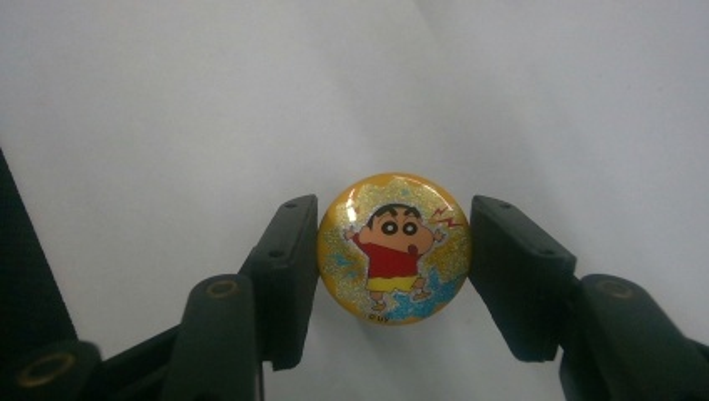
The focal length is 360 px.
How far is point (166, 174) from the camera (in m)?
0.132
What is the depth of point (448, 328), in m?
0.130
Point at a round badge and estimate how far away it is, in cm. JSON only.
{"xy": [395, 246], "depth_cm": 8.4}
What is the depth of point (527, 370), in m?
0.129
